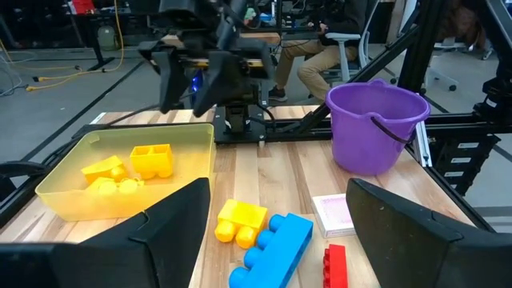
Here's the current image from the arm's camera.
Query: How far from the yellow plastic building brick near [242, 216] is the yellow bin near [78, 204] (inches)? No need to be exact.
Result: 10 inches.
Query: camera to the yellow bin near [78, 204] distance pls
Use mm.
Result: 381 millimeters.
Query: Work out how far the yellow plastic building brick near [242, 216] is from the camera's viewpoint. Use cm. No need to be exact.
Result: 37 centimeters.
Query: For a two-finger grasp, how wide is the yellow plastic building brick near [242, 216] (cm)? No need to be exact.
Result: 6 centimeters.
